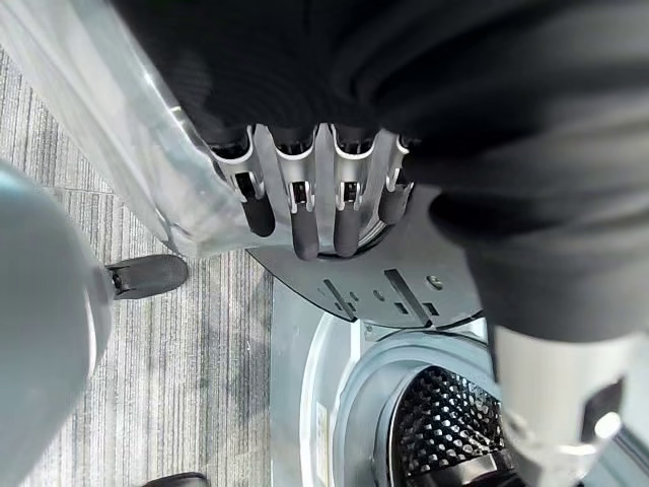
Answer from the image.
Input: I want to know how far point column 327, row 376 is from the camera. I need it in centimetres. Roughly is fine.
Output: Close to 42 cm.
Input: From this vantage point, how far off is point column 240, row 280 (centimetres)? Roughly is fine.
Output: Roughly 62 cm.
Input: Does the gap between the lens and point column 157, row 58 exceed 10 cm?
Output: No
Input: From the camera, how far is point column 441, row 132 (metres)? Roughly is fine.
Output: It's roughly 0.06 m from the lens.
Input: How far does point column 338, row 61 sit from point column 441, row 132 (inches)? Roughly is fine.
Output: Somewhere around 1 in.
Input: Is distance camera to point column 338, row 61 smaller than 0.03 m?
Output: No
